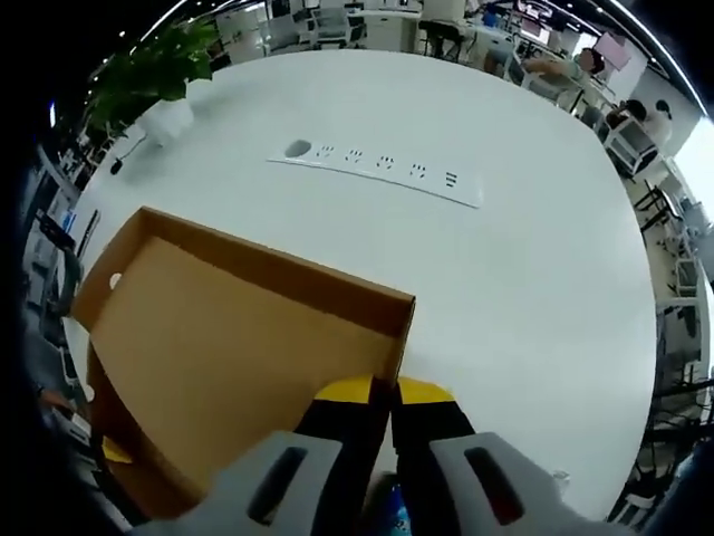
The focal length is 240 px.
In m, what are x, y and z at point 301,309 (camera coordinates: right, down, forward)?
(-0.047, 0.024, 0.145)

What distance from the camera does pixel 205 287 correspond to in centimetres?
14.7

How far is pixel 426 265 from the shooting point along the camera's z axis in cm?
22.2

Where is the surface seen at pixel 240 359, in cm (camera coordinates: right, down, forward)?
(-8.7, 5.5, 12.6)

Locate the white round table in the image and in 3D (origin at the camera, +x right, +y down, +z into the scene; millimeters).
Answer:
(524, 279), at (160, 7, 217)

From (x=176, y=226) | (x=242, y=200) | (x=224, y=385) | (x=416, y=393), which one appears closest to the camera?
(x=416, y=393)

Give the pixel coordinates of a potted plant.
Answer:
[156,78]

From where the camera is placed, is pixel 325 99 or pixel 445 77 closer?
pixel 325 99

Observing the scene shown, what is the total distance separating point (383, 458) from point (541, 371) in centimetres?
17.4

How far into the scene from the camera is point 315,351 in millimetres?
133

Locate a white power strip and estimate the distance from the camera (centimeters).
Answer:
[379, 173], 26.6 centimeters

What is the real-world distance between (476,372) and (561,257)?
0.185 meters

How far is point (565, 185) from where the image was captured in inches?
10.99

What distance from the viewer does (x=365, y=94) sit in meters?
0.351

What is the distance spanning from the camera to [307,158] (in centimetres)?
27.8

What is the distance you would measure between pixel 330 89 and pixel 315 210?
0.324 metres

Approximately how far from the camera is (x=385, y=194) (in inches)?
9.97

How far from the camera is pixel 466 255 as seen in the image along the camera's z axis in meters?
0.227

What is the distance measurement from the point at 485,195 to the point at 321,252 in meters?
0.205

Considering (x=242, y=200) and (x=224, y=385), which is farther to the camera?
(x=242, y=200)
